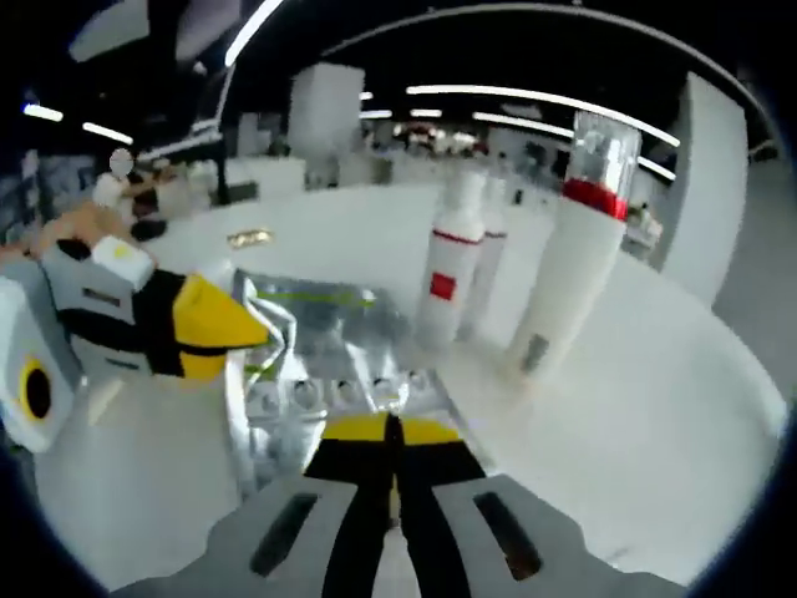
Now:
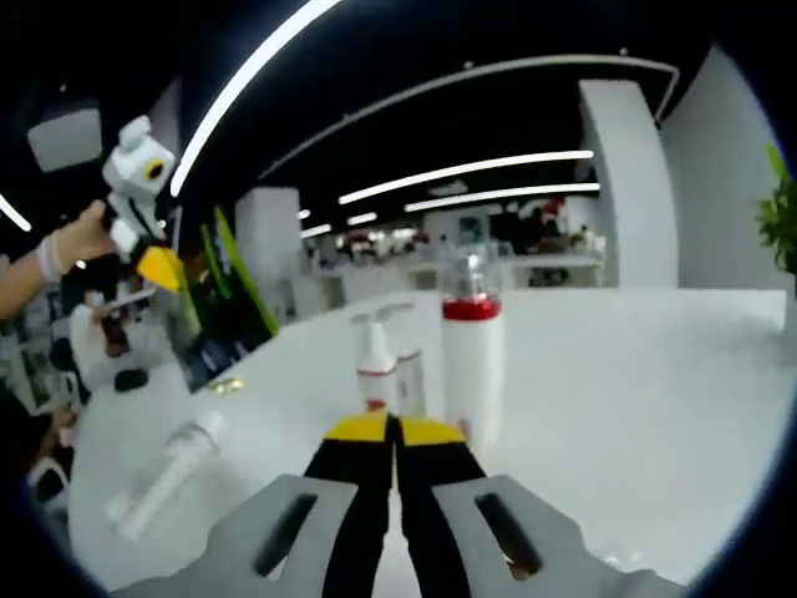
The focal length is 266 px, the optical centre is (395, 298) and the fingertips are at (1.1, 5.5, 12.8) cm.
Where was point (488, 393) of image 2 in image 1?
[578, 312]
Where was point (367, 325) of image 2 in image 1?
[462, 174]
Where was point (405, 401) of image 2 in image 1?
[472, 294]
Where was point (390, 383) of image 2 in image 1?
[469, 260]
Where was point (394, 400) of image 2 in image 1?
[466, 285]
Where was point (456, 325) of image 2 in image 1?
[580, 210]
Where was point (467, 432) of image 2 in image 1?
[539, 354]
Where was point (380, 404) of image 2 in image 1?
[450, 283]
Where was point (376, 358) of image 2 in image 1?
[463, 219]
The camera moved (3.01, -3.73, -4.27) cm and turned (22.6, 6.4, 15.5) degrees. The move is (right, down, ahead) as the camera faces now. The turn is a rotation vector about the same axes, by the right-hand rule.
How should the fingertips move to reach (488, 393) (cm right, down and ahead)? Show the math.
In image 1: (578, 312)
Lens distortion: too large to triangulate
Estimated depth ≈ 16.8 cm
Right of the camera ≈ 6.5 cm
Down from the camera ≈ 6.6 cm
From the fingertips = (right, down, depth) − fingertips = (6.5, 6.6, 16.8) − (1.1, 5.5, 12.8) = (5.4, 1.1, 4.0) cm
Between the fingers? no
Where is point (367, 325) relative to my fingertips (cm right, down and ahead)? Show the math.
In image 1: (462, 174)
Lens distortion: too large to triangulate
Estimated depth ≈ 19.5 cm
Right of the camera = (x − centre x) × depth / focal length = (367 − 395) × 19.5 / 266 = -2.1 cm
Down from the camera = (y − centre y) × depth / focal length = (325 − 298) × 19.5 / 266 = 2.0 cm
From the fingertips = (right, down, depth) − fingertips = (-2.1, 2.0, 19.5) − (1.1, 5.5, 12.8) = (-3.2, -3.5, 6.7) cm
Between the fingers? no
